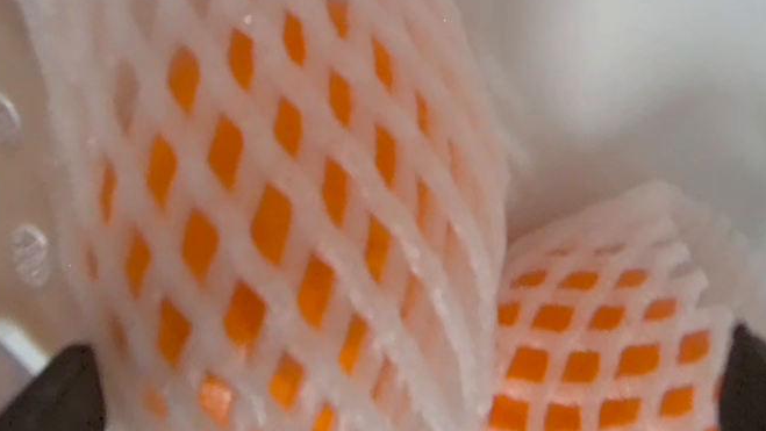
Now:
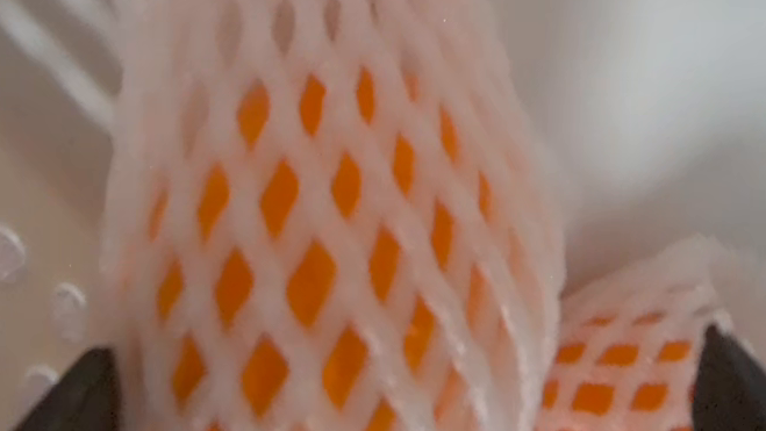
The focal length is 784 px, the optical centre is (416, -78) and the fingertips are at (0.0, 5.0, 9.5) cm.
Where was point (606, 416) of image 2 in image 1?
[564, 334]
